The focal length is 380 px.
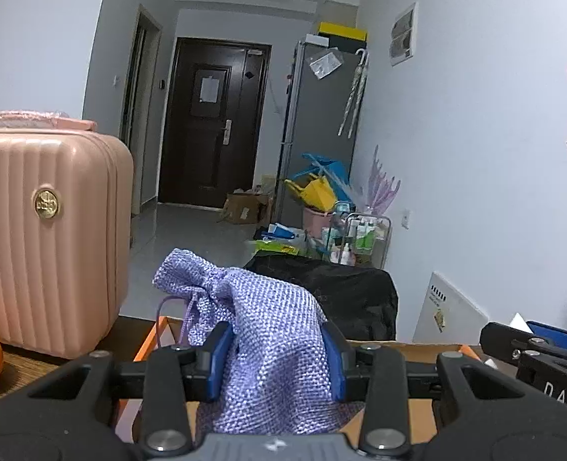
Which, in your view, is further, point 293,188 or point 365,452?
point 293,188

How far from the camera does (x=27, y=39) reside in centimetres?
201.0

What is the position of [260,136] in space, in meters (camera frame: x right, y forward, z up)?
(-0.276, 4.526, 1.161)

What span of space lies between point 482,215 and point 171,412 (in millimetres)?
1276

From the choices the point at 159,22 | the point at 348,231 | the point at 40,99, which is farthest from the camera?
the point at 159,22

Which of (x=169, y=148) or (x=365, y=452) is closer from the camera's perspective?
(x=365, y=452)

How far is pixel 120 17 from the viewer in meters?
2.432

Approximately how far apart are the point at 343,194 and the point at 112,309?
212.0cm

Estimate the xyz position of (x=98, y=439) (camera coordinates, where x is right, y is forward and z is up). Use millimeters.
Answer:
(-33, 53, -37)

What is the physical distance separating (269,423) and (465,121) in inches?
57.02

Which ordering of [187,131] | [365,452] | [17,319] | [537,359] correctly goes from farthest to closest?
1. [187,131]
2. [17,319]
3. [537,359]
4. [365,452]

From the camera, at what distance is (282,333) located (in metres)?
0.128

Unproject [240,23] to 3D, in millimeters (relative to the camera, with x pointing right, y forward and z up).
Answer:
(-512, 4086, 2541)

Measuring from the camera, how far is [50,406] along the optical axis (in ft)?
0.196

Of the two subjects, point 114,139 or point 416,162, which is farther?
point 416,162

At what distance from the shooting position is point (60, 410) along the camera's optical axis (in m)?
0.060

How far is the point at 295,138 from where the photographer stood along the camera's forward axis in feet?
9.316

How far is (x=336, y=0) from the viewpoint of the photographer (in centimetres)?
313.8

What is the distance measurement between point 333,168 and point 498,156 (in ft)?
4.829

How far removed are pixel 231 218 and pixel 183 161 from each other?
105.7 centimetres

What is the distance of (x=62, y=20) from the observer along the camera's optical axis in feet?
6.623

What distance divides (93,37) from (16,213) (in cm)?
247.0

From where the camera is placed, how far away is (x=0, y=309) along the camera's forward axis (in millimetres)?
306
